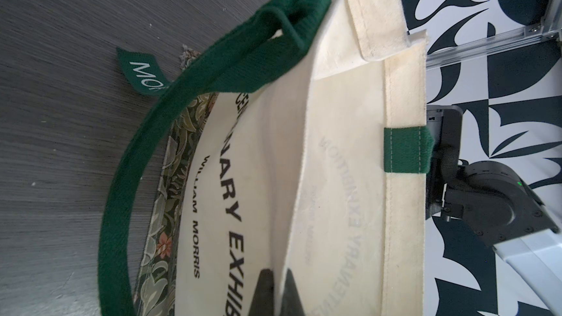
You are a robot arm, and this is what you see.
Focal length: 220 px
From the fingertips, how far forward (along the gripper axis) is the canvas bag at (342, 141)?
(A) 14.9 cm
(B) 28.1 cm
=> A
Does reaching the canvas bag at (342, 141) mean moving the hand left or right?
(A) left
(B) right
=> B
How far should the fingers shift up or down, in the wrist frame, to be in line with the canvas bag at (342, 141)?
=> up 0.4 cm
